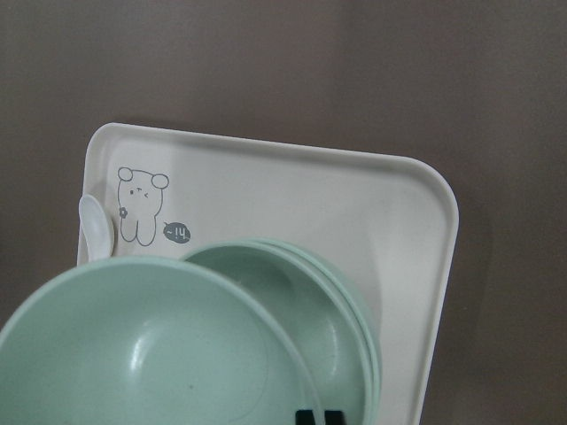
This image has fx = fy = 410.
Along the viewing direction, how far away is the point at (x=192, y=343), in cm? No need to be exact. 20 centimetres.
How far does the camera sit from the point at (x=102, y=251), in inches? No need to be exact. 14 inches.
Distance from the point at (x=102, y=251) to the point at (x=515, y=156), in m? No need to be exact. 0.32 metres.
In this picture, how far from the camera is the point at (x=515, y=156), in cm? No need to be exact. 21 centimetres.
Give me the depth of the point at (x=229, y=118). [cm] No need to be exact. 30 centimetres.
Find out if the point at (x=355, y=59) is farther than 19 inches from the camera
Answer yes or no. No.
